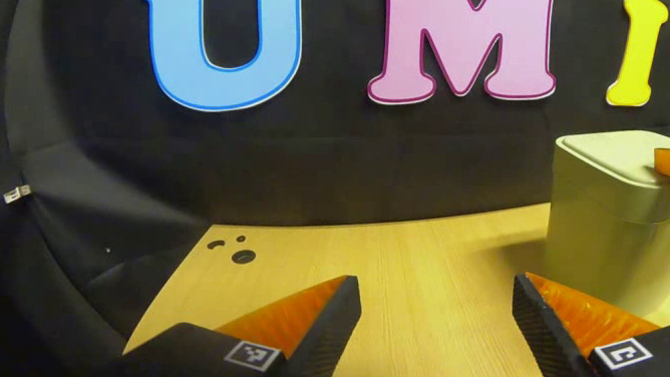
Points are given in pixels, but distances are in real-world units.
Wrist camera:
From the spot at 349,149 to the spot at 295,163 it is 0.108 m.
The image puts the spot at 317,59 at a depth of 0.483 m.
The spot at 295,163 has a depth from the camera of 0.600 m.
